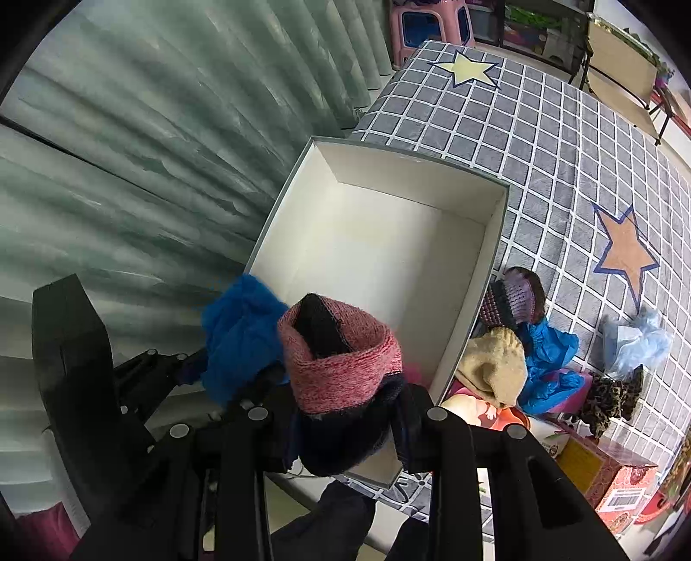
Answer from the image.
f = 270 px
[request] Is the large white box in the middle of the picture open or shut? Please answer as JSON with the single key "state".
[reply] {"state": "open"}
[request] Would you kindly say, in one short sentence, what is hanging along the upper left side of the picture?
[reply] It is a greyish-green curtain.
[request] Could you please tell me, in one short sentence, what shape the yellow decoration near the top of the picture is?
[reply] It is a five-pointed star.
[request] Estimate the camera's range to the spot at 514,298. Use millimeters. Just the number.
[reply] 213
